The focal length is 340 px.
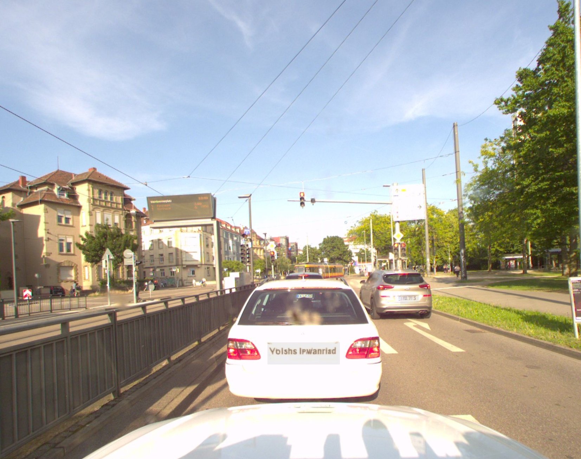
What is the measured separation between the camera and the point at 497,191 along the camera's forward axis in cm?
2351

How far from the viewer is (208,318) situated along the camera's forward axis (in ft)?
23.5

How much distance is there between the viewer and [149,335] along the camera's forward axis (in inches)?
180

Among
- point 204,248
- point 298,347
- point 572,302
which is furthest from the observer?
point 204,248

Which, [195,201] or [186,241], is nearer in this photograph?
[195,201]

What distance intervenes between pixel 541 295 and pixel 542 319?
22.1ft

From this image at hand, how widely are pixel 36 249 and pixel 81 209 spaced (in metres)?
7.56

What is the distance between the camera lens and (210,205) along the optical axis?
887 centimetres

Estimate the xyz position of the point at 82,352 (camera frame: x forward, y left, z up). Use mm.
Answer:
(3175, 1966, -1149)

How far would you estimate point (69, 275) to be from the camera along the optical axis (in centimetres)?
4752

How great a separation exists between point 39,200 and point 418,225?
164ft

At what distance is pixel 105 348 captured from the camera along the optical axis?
356 cm

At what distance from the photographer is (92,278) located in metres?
48.0

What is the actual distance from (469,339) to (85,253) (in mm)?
44460

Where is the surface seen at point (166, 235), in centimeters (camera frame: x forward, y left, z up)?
(7755, 2750, -162)

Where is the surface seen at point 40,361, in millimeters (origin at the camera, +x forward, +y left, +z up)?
(2718, 2013, -1051)

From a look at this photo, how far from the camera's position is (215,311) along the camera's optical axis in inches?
304

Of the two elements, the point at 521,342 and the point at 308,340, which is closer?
the point at 308,340

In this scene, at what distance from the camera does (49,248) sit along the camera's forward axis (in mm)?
45729

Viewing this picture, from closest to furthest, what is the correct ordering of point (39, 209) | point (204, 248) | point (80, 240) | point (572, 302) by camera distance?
point (572, 302), point (80, 240), point (39, 209), point (204, 248)

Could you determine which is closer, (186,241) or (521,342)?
(521,342)

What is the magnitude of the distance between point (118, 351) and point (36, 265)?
173ft

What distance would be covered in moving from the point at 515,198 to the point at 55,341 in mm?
18514
